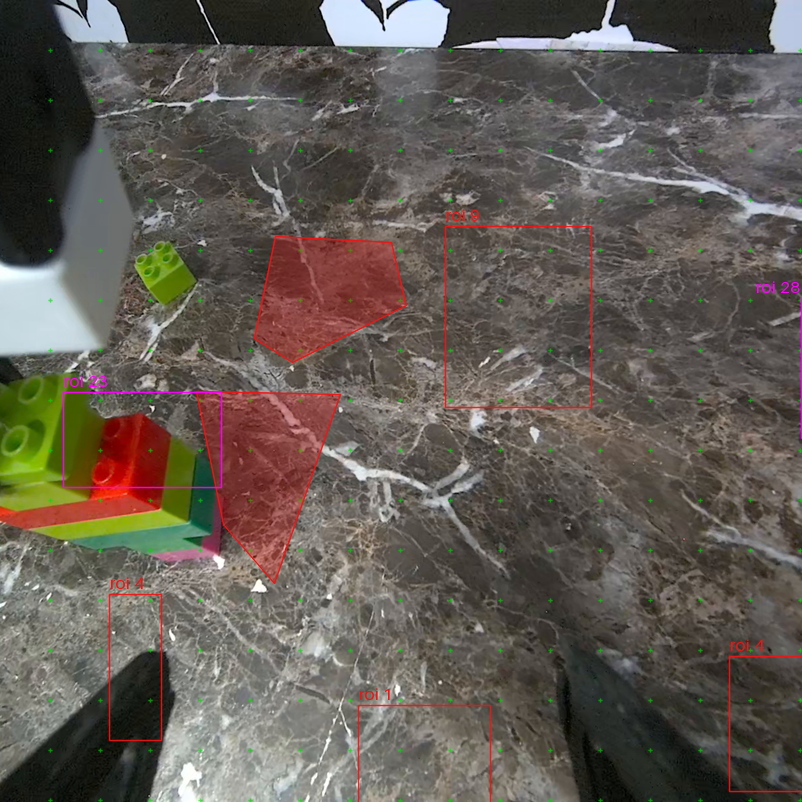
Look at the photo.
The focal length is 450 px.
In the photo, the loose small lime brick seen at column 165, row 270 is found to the left of the gripper.
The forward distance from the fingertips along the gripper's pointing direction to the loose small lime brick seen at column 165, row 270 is 276 millimetres.
